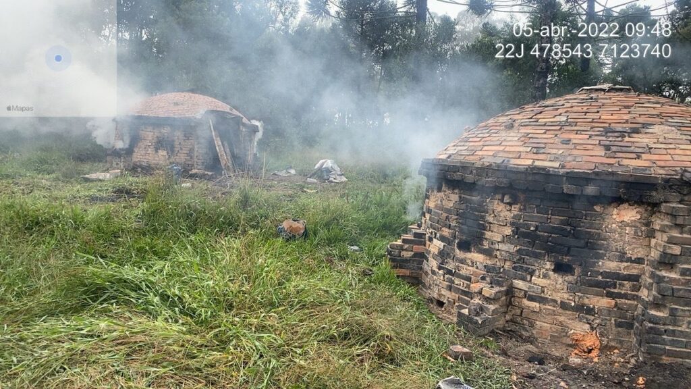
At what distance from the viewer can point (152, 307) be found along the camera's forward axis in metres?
3.55

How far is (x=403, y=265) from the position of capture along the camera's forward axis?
17.5ft

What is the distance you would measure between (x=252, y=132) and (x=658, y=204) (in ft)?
41.5

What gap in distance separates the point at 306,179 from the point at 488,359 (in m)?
9.27

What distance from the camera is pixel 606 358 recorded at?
12.1 feet

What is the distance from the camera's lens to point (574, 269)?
12.4 ft

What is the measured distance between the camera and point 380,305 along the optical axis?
431 cm

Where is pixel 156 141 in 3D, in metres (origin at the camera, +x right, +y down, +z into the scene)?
(-5.63, -1.58, 12.89)

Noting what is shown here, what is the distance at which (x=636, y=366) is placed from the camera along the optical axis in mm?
3510

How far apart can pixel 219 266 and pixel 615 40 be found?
13.2 m

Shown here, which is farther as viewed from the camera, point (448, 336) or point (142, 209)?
point (142, 209)

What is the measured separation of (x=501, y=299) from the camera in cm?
401

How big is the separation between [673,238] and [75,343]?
14.6 ft

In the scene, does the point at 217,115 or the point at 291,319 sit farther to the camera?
the point at 217,115

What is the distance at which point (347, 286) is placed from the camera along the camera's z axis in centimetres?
467

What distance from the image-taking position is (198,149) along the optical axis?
41.3 feet

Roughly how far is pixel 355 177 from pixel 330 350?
30.9ft

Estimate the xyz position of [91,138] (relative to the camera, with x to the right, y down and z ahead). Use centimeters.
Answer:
(-949, -208, 1619)

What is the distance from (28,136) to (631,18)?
19610 millimetres

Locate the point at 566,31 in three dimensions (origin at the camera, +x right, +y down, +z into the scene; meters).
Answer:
(6.31, -4.66, 12.38)

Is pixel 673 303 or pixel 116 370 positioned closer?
pixel 116 370

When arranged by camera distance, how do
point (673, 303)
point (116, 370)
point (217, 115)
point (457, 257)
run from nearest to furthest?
point (116, 370) < point (673, 303) < point (457, 257) < point (217, 115)

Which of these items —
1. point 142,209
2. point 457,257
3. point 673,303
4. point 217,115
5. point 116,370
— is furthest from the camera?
point 217,115
